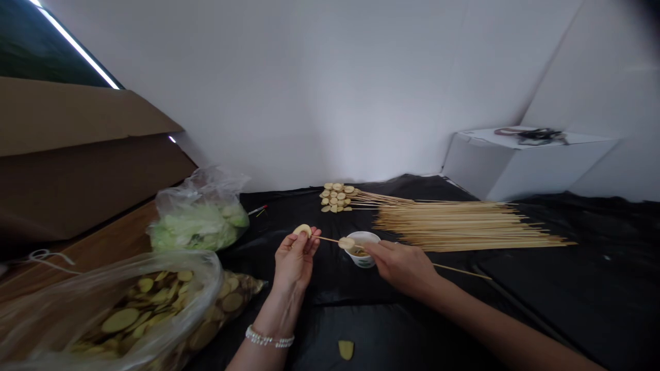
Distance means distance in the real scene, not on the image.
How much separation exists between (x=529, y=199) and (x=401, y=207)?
1.059 feet

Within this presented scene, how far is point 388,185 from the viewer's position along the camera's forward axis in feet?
2.126

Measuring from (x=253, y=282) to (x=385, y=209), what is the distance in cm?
40.7

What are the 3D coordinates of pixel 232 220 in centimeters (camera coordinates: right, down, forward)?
(-30.5, 12.6, 47.2)

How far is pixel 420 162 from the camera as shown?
0.662 metres

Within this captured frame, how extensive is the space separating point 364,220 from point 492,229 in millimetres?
302

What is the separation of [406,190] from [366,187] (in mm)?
153

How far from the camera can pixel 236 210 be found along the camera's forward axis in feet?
1.516

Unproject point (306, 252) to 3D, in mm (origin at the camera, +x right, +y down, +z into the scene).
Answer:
(-59, 172, 326)

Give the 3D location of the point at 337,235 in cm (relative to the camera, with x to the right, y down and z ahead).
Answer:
(0.4, 16.9, 43.0)

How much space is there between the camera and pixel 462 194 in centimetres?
53.4

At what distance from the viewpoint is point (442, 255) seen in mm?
349

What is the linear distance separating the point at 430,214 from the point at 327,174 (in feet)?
1.350

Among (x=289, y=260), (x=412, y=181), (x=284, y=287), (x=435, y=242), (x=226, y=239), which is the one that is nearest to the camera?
(x=284, y=287)

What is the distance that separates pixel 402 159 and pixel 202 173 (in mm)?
664

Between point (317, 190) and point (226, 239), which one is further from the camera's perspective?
point (317, 190)

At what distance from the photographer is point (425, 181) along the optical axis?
25.16 inches

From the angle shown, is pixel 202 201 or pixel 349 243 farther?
pixel 202 201

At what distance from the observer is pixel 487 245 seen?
349 millimetres

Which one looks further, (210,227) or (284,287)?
(210,227)

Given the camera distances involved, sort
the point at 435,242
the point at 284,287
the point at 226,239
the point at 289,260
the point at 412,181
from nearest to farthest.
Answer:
1. the point at 284,287
2. the point at 289,260
3. the point at 435,242
4. the point at 226,239
5. the point at 412,181

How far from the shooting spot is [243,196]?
73.4cm

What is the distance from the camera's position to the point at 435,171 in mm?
672
